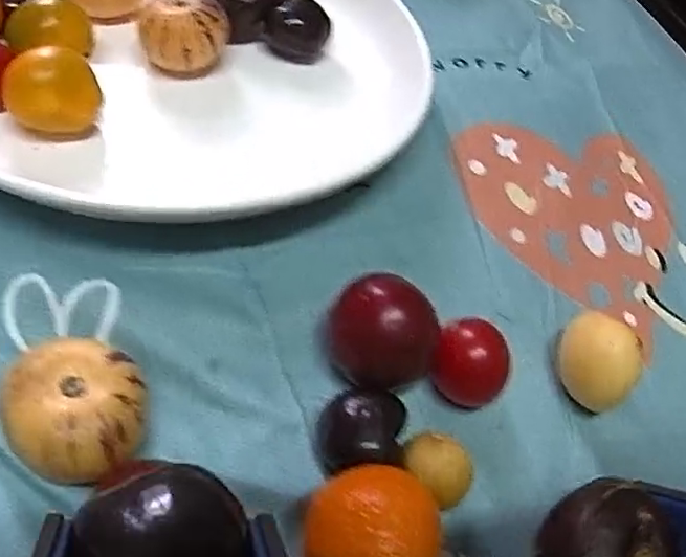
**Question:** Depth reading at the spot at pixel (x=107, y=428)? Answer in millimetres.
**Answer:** Approximately 168 mm

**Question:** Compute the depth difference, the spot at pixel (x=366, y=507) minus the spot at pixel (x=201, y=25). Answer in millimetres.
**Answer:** Approximately -100 mm

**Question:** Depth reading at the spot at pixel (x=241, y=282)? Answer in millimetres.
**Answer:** Approximately 235 mm

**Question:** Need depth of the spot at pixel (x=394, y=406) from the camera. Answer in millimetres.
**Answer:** Approximately 209 mm

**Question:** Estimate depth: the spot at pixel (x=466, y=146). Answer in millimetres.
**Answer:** Approximately 317 mm

